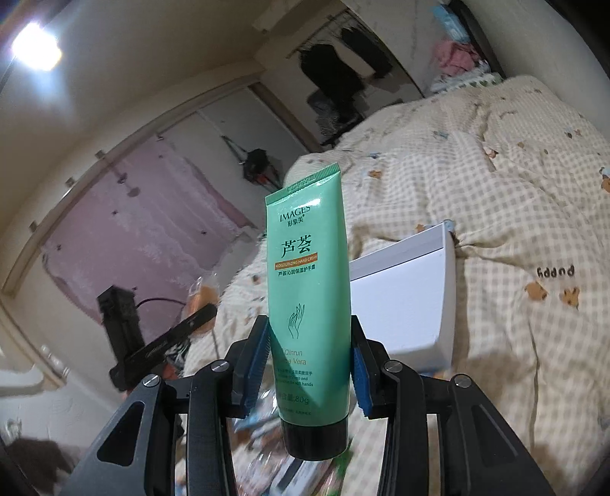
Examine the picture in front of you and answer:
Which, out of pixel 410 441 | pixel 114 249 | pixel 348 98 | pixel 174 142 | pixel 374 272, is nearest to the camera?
pixel 410 441

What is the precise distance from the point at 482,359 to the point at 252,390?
0.19m

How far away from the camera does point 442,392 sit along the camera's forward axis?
6.3 centimetres

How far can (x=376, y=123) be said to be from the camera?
980 millimetres

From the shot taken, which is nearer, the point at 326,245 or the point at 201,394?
the point at 201,394

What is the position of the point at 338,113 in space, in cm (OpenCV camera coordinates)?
(31.6, -149.6, 204.6)

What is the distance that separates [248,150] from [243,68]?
1.12 metres

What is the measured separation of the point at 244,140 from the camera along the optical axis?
206.8cm

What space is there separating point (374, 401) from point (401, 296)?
0.850 ft

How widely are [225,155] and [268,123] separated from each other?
31.29 inches

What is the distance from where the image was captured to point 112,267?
1.17 m

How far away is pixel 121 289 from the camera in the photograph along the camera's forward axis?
0.775ft

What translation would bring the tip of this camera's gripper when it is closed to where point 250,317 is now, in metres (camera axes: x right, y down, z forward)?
(-0.134, 0.093, 0.394)

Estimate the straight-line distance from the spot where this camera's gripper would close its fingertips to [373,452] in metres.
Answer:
0.13

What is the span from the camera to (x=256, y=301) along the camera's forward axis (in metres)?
0.52

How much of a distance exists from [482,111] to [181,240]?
1866 mm

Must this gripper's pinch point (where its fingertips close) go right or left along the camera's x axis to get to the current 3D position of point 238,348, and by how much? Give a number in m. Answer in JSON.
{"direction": "left", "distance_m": 0.029}

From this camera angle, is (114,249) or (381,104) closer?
(114,249)

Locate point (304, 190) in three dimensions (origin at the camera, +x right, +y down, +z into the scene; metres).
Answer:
(-0.002, -0.033, 0.109)

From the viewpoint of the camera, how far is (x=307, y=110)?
8.099ft

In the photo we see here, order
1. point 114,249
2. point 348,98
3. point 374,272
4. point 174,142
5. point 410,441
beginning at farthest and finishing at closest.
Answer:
point 348,98 > point 174,142 > point 114,249 > point 374,272 > point 410,441

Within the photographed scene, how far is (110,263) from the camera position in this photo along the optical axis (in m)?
1.17

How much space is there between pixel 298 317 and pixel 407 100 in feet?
8.69

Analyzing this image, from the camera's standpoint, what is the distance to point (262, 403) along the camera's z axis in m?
0.24

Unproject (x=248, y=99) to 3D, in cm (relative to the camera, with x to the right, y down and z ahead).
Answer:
(-67.1, -184.6, 216.1)

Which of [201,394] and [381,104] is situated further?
[381,104]

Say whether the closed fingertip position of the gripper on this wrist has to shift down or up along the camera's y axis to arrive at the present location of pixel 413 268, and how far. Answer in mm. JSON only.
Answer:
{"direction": "up", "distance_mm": 26}
